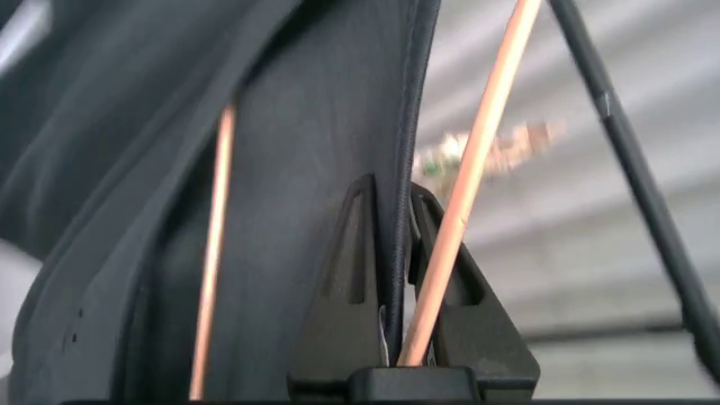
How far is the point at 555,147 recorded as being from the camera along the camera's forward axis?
1020 mm

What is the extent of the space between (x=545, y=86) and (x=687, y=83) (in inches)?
12.37

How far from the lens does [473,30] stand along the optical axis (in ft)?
3.821

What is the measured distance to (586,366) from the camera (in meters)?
1.018

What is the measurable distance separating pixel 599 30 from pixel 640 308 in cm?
73.4

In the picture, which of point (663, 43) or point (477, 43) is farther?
point (477, 43)

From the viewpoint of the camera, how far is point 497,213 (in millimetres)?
1146

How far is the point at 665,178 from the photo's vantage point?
0.865 m

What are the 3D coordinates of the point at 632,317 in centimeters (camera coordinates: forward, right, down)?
(93.7, 72.5, 30.2)

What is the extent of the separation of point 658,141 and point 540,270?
45.1 centimetres

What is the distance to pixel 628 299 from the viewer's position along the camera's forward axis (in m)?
0.941

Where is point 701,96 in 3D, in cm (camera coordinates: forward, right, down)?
(82.0, 79.5, -24.7)

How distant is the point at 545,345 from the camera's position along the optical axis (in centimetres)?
108.5

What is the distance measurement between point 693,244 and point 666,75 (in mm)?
409

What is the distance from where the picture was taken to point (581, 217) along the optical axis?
39.27 inches

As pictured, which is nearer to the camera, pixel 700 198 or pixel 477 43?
pixel 700 198

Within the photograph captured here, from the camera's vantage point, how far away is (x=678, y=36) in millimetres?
839

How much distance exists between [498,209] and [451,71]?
0.492m

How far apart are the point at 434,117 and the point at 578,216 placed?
552 millimetres

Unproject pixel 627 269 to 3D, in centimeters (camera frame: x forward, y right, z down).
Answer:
(93.6, 70.9, 17.4)
